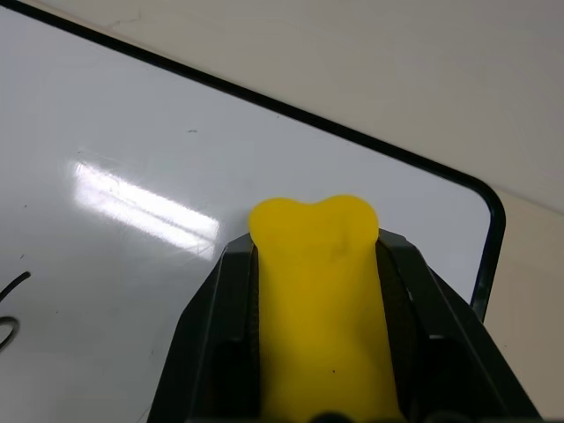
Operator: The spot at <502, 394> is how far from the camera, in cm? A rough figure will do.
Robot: Approximately 6 centimetres.
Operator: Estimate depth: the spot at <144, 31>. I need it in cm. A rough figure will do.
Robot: That's 14 centimetres.
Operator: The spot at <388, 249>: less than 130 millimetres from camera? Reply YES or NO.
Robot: YES.
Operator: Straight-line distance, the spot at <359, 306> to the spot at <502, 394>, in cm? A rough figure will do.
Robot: ~3 centimetres
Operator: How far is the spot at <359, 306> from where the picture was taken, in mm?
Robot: About 81 millimetres.
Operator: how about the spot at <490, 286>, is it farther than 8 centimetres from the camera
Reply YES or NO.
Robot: YES.
